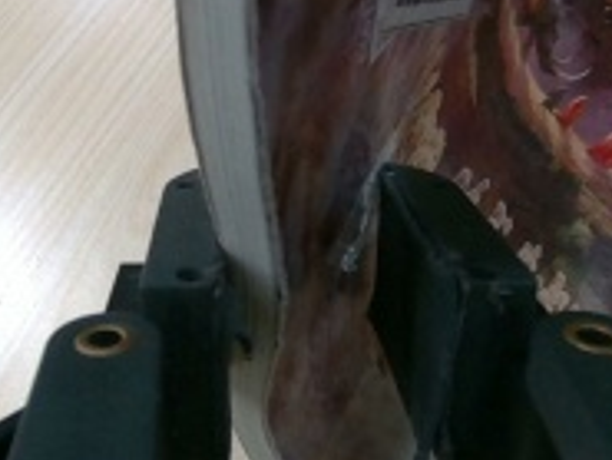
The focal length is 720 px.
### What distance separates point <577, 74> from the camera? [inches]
6.8 in

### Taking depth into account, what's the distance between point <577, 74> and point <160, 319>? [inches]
5.3 in

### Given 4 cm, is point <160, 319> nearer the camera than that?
no

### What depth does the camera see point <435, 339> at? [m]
0.081 m

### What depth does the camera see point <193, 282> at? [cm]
7.6 cm

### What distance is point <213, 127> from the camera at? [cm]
7.0 cm

